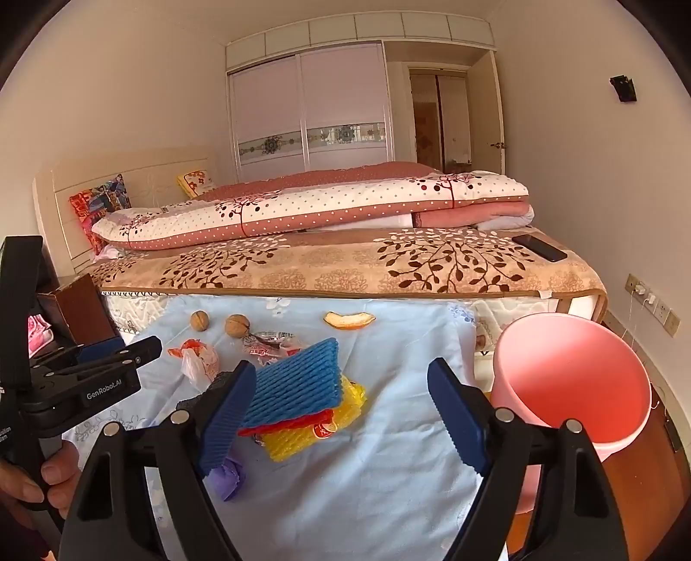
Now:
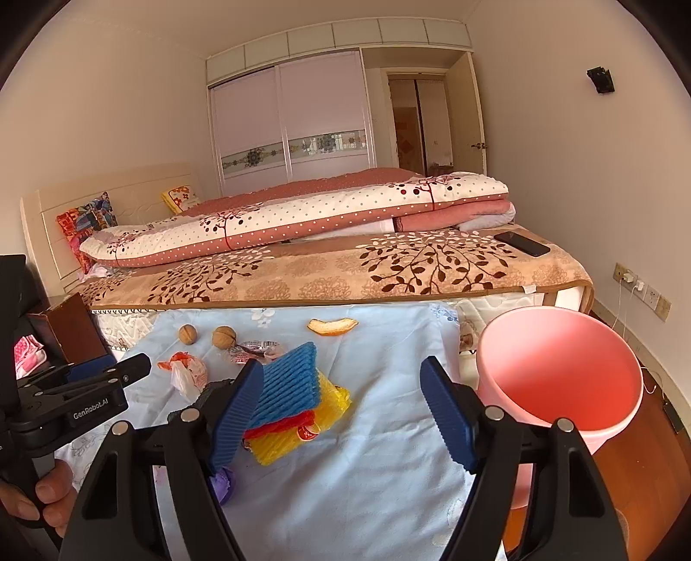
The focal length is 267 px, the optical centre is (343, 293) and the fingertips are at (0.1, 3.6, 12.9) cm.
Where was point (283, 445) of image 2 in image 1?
[298, 442]
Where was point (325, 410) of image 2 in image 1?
[345, 408]
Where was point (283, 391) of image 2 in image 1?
[304, 387]
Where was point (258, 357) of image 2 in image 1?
[272, 349]
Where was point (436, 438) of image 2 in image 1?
[449, 440]
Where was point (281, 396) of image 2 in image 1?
[301, 393]
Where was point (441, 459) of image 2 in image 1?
[454, 462]
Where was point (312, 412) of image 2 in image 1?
[331, 411]
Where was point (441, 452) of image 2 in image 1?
[454, 455]
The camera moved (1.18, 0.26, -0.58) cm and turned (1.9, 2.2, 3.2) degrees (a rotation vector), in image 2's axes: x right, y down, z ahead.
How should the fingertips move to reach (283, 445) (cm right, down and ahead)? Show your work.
Same point in image 1: (298, 442)
Lens distortion: too large to triangulate
Depth by eye ≈ 17.2 cm
Right of the camera ≈ -4.4 cm
Down from the camera ≈ 11.4 cm
From the fingertips = (right, down, depth) − fingertips = (-4.4, 11.4, 17.2) − (0.1, 3.6, 12.9) = (-4.5, 7.8, 4.3) cm
Between the fingers? no
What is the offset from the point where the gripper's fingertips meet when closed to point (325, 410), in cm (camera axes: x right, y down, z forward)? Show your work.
Same point in image 1: (345, 408)
Lens distortion: too large to triangulate
Depth by eye ≈ 18.7 cm
Right of the camera ≈ -1.3 cm
Down from the camera ≈ 8.8 cm
From the fingertips = (right, down, depth) − fingertips = (-1.3, 8.8, 18.7) − (0.1, 3.6, 12.9) = (-1.4, 5.2, 5.8) cm
Between the fingers? no
